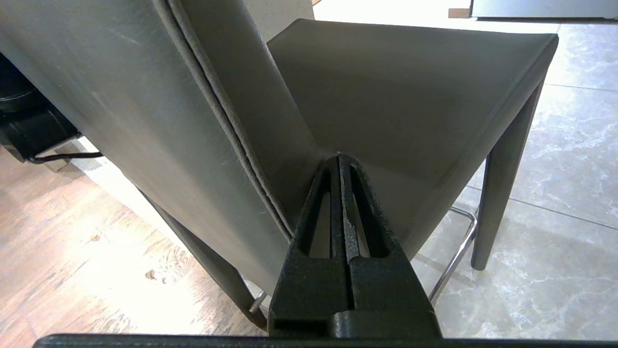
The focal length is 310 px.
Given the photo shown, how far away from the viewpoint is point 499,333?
24.57 inches

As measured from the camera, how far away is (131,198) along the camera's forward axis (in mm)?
1209

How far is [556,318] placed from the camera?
2.009 ft

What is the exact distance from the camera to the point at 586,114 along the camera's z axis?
0.962m

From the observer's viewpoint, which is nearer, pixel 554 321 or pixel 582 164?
pixel 554 321

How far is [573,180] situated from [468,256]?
37.2 cm

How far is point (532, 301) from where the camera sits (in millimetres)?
642

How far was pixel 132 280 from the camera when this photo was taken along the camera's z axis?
0.927 m

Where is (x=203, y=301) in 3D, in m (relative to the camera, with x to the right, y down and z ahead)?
(-0.287, 0.332, 0.827)

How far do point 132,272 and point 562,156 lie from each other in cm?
131.2

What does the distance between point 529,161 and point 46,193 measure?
1792 millimetres

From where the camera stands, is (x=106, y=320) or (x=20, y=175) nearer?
(x=106, y=320)

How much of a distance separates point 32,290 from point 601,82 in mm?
1960

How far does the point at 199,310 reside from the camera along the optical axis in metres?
0.814

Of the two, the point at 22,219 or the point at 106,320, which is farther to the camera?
the point at 22,219

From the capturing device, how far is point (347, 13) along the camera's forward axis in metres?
2.063

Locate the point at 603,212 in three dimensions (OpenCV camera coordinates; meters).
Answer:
(0.697, 0.085, 0.737)

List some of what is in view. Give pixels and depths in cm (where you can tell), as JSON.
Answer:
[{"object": "chrome footrest", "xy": [456, 256], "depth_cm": 74.5}, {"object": "seat", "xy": [410, 96]}]
